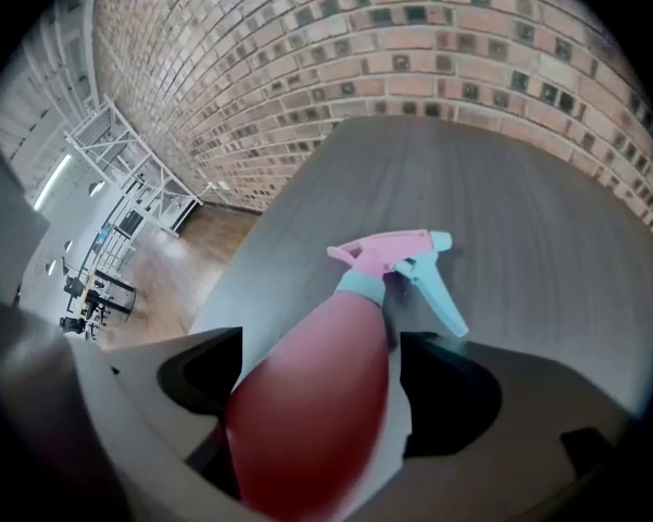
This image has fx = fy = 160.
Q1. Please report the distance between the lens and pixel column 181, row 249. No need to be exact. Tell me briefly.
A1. Pixel column 181, row 249 sits about 1570 millimetres away.

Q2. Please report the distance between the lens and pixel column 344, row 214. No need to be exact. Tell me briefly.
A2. Pixel column 344, row 214 sits about 194 millimetres away.

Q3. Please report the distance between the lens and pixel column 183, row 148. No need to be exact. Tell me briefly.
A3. Pixel column 183, row 148 sits about 867 millimetres away.

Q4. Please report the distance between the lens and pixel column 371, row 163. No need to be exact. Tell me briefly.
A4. Pixel column 371, row 163 sits about 216 millimetres away.

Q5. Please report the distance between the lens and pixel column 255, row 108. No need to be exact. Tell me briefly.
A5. Pixel column 255, row 108 sits about 459 millimetres away.

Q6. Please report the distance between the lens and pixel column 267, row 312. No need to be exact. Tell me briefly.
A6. Pixel column 267, row 312 sits about 169 millimetres away.

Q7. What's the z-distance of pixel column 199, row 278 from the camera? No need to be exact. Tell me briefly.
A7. 1293 millimetres or so.

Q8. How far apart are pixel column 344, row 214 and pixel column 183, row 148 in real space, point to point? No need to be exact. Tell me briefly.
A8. Looks like 1591 millimetres.

